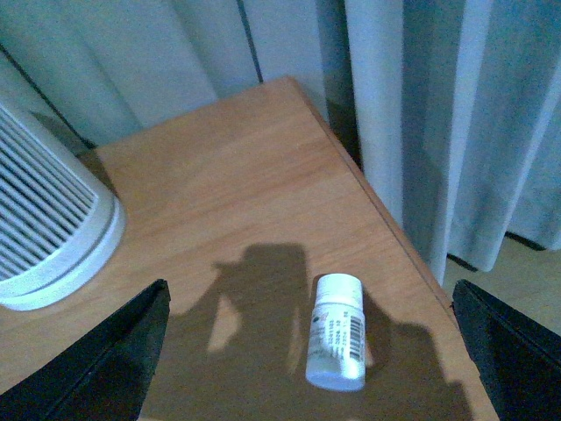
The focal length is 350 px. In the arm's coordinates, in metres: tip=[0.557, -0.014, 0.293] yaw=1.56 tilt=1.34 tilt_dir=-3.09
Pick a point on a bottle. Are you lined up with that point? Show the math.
Bottle: pixel (337, 340)
Spot straight below the gripper: (358, 417)
Offset right in the picture: about -0.002 m
Offset up in the picture: about 0.026 m
Picture right, in the arm's axes = (cos(yaw), sin(yaw)) = (cos(1.56), sin(1.56)) = (0.011, 1.000)
Picture up, in the arm's axes = (-sin(yaw), cos(yaw)) = (-1.000, 0.011)
Move = offset right * picture right + offset up * picture up = -0.002 * (0.011, 1.000) + 0.026 * (-1.000, 0.011) = (-0.026, -0.002) m
Target = tip + move = (0.557, -0.014) + (-0.026, -0.002) = (0.531, -0.016) m
Length of the move = sqrt((-0.026)^2 + (-0.002)^2) = 0.026 m
Lined up (within 0.02 m)? 0.026 >= 0.02, so no
